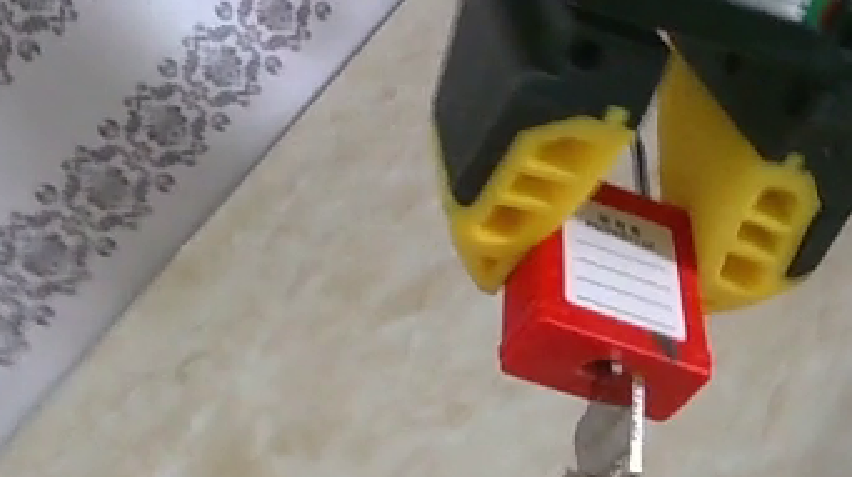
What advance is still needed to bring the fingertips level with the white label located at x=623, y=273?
Around 9.6 centimeters
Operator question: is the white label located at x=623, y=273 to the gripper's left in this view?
No
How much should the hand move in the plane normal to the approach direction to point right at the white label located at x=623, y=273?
Right 4.0 centimeters; down 5.0 centimeters
